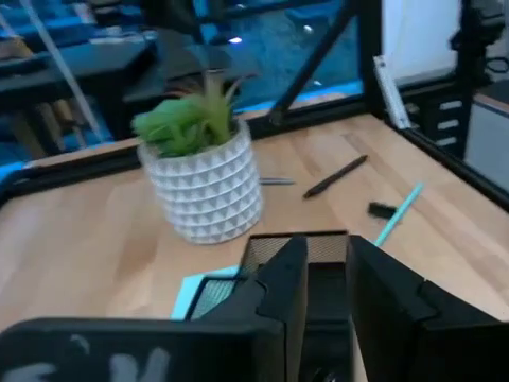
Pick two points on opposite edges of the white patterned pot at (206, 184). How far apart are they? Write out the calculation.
Physical size ≈ 12.2 cm
Opposite edges: (158, 198), (257, 175)
Apparent size = √((257 − 158)² + (198 − 175)²) = 102 px
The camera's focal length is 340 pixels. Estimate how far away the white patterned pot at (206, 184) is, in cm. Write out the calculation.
Distance = focal length × physical size ÷ apparent size = 340 × 12.2 ÷ 102 = 40.7 cm
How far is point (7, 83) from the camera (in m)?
0.823
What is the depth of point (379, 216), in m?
0.432
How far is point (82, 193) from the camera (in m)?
0.595
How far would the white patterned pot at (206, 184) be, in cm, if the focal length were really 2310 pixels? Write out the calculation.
Distance = focal length × physical size ÷ apparent size = 2310 × 12.2 ÷ 102 = 276.3 cm
